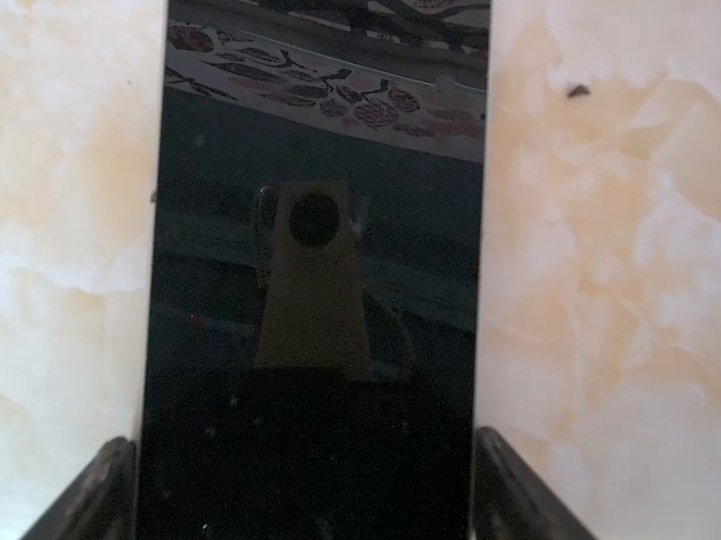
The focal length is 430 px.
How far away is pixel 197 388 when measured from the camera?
9.2 cm

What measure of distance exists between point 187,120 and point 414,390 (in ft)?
0.243

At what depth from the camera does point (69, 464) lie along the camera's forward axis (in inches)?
3.77

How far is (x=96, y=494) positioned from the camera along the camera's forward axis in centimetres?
7.6

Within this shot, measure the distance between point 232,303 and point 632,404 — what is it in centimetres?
9.6

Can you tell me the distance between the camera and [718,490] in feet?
0.395

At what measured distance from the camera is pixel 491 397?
0.361ft

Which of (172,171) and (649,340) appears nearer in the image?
(172,171)

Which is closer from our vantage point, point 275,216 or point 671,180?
point 275,216

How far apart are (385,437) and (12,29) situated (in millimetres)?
121

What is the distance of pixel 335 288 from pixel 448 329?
0.026 m

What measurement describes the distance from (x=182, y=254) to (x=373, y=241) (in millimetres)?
42

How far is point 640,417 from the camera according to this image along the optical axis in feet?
0.382

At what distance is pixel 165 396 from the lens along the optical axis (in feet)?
0.302

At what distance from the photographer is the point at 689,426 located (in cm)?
11.8

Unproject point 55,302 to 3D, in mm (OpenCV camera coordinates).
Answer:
(-70, 7, 92)

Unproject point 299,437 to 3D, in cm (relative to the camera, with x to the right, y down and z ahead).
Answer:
(-1.4, 3.3, 9.6)

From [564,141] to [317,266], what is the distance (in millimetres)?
66

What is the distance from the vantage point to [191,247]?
9.1 centimetres

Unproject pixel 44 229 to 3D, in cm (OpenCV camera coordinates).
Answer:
(-7.3, -0.9, 9.0)
